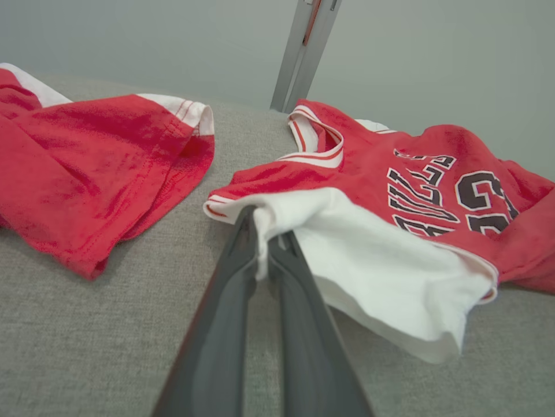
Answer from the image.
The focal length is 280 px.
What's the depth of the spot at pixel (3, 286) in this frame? It's roughly 4.9 in from the lens.
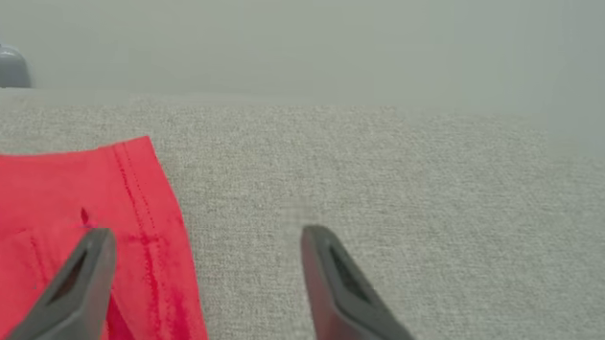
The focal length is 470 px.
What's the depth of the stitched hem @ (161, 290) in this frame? It's roughly 6.4 in from the lens.
